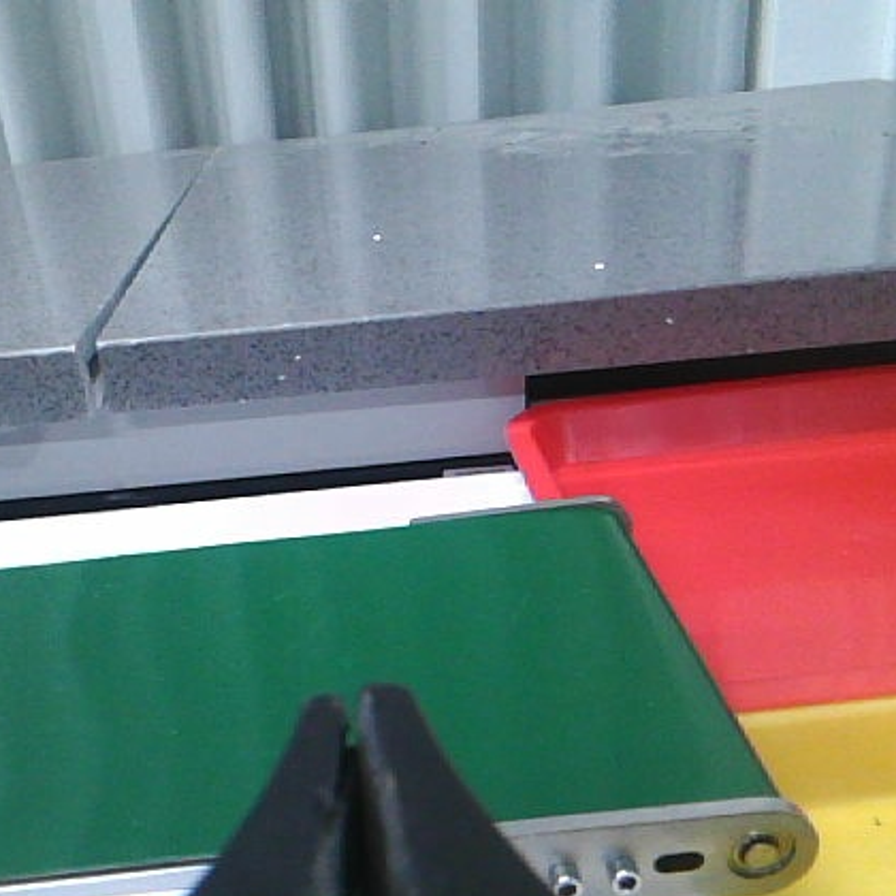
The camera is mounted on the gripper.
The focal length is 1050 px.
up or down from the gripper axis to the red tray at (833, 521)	Down.
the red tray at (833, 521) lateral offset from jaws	Right by 8.6 in.
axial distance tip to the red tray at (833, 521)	14.0 in.
